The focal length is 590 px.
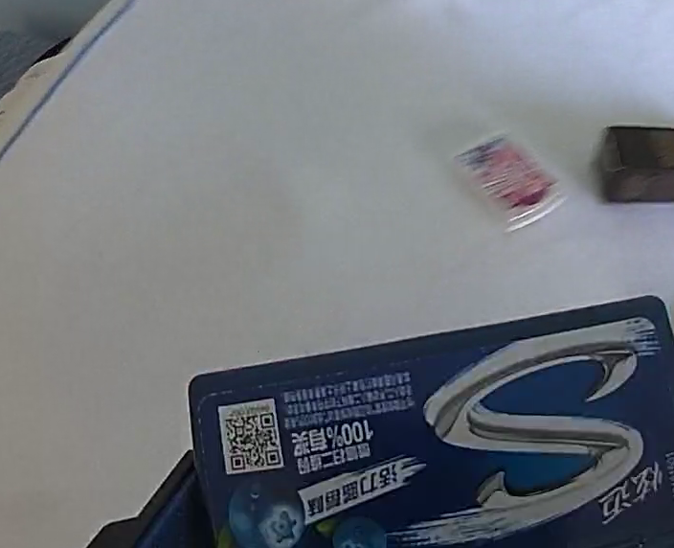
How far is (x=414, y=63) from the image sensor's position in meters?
0.276

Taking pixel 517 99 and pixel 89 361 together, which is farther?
pixel 517 99

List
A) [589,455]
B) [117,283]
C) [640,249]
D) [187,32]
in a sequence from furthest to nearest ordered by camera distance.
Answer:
1. [187,32]
2. [117,283]
3. [640,249]
4. [589,455]

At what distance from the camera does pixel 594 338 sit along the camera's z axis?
93 mm

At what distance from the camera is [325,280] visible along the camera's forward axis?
0.227 m

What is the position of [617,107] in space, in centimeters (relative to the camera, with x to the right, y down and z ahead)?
(12.8, -8.1, 24.9)

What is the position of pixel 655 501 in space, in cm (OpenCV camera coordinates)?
(5.1, 3.7, 8.1)

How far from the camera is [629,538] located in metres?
0.080

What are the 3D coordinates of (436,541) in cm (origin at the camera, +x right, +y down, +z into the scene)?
(1.4, 4.2, 8.5)

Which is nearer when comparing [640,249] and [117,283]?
[640,249]

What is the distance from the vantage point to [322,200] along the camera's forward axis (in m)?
0.244

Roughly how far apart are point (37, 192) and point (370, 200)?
173 millimetres

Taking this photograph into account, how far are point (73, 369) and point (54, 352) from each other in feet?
0.046

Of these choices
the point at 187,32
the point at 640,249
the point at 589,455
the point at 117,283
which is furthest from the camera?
the point at 187,32

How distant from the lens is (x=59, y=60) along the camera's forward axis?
32.9cm

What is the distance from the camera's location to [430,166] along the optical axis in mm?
245

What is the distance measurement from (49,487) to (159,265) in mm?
101

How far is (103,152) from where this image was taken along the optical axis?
28.0cm

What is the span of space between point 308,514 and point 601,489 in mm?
48

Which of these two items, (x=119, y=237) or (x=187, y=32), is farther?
(x=187, y=32)

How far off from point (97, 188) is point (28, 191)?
47 millimetres

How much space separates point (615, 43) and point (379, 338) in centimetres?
20.1

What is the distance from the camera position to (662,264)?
0.208 metres
